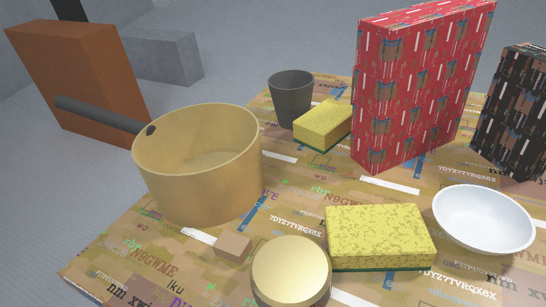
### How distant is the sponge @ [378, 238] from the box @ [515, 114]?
25.4 cm

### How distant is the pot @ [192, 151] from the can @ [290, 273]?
29.0 cm

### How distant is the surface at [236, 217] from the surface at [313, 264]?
14.0 cm

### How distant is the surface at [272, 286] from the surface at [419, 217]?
18.2 cm

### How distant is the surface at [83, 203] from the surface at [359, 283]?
157.3 cm

